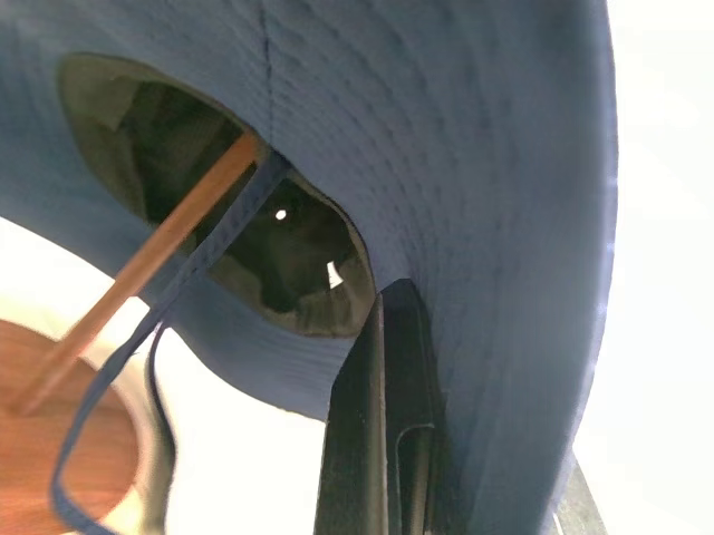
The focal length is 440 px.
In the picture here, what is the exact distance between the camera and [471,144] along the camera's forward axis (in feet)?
0.205

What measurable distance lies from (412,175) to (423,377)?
0.035m

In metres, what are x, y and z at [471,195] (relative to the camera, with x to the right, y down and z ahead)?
(0.017, -0.010, 0.064)

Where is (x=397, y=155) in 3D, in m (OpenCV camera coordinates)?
(0.008, -0.020, 0.080)

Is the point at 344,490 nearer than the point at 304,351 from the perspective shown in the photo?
Yes

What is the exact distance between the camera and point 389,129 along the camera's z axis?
78mm

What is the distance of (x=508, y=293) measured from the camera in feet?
0.199

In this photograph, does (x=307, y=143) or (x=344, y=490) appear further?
(x=307, y=143)

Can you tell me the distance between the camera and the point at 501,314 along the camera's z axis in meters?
0.062

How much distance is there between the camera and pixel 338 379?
0.268ft

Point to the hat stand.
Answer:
(134,279)

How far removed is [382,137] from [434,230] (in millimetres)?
20

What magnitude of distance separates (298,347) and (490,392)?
0.148 meters

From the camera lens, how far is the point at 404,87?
6.9 cm

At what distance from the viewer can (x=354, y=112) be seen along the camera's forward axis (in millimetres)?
84

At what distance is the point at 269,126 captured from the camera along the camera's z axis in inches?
4.71

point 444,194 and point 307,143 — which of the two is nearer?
point 444,194
